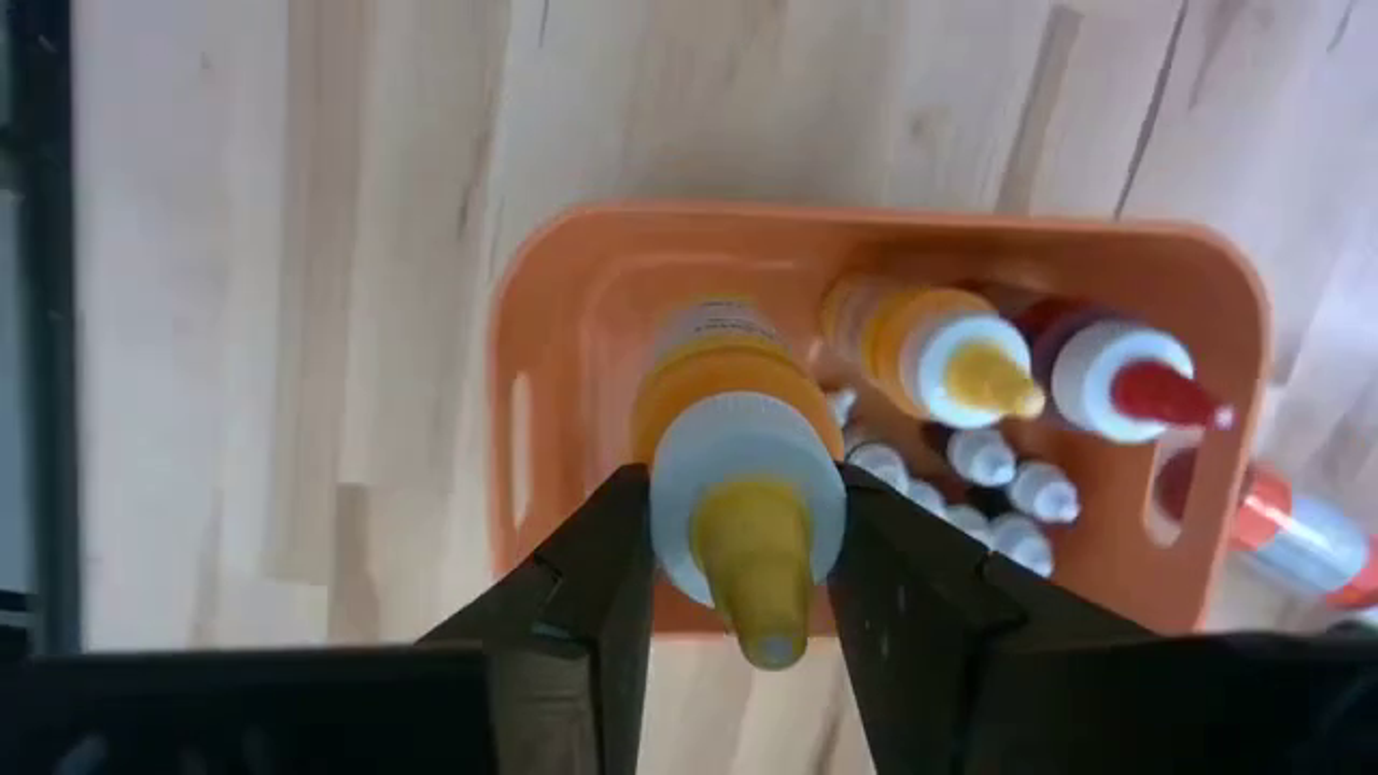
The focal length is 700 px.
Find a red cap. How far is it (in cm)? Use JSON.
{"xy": [1155, 395], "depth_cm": 16.5}
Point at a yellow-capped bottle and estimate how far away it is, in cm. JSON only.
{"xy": [931, 343], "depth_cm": 18.8}
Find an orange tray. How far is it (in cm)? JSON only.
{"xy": [625, 261], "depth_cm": 24.8}
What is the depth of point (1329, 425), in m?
0.27
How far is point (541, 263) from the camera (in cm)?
19.4
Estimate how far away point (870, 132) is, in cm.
24.2
